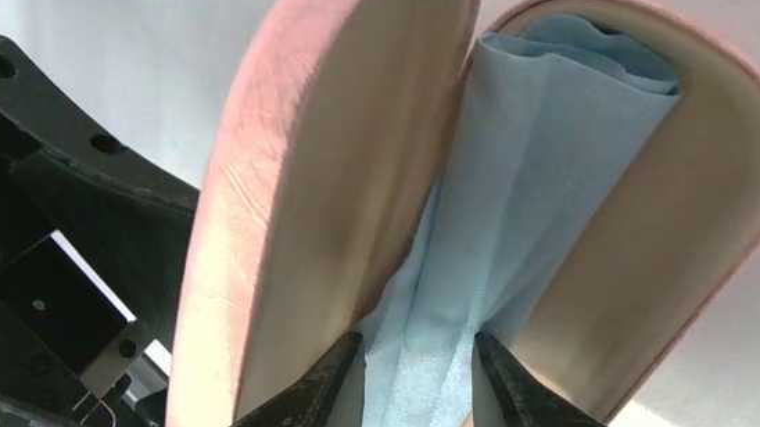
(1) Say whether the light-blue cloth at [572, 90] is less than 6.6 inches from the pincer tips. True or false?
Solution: true
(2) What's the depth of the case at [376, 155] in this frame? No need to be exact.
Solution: 4 inches
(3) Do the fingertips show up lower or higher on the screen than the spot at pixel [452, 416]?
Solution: higher
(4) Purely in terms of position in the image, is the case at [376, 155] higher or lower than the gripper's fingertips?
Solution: higher
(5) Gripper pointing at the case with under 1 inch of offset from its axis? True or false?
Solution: false
